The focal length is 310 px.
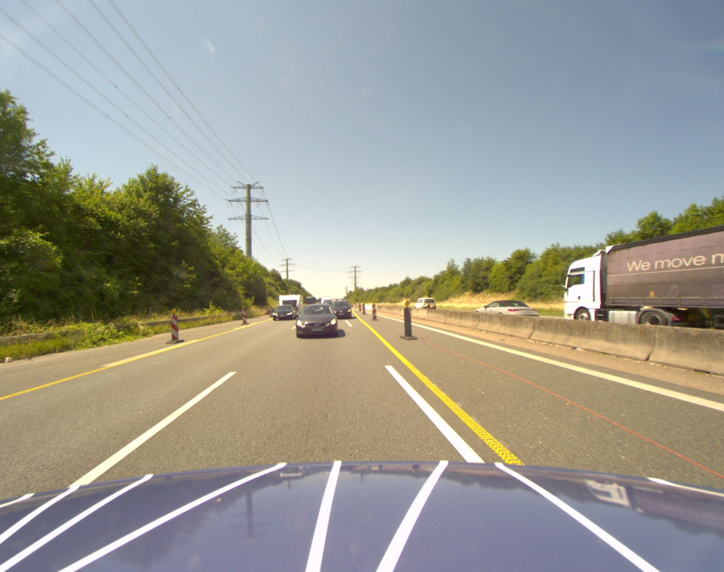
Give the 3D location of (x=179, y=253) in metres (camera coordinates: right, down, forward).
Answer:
(-20.99, -3.64, 34.48)

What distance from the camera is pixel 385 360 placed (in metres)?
8.60

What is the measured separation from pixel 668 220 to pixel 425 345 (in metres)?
53.7

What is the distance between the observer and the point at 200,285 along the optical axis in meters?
35.9

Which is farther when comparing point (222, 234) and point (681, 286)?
point (222, 234)

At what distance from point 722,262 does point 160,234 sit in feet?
119

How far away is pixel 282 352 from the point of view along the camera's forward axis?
10051 mm

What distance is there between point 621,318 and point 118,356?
21.3 meters

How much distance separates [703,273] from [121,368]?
64.7ft

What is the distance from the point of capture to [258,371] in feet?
24.2

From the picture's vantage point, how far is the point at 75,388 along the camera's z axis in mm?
6215

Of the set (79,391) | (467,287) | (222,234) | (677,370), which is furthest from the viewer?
(467,287)

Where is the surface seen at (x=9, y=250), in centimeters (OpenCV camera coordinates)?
(-1570, -158, 1282)

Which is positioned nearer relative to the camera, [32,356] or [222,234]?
[32,356]

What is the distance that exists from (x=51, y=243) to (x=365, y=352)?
19.3 meters

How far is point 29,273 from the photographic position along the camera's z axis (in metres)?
12.9

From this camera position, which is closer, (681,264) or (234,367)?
(234,367)

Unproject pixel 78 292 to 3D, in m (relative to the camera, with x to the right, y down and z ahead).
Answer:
(-15.45, 0.36, 15.88)

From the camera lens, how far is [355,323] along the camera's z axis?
22549 millimetres

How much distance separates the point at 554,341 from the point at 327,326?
7.91 m

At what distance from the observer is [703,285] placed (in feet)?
40.7

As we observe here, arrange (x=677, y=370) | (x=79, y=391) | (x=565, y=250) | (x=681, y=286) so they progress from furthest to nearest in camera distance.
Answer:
(x=565, y=250), (x=681, y=286), (x=677, y=370), (x=79, y=391)

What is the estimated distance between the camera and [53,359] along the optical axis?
1002 centimetres
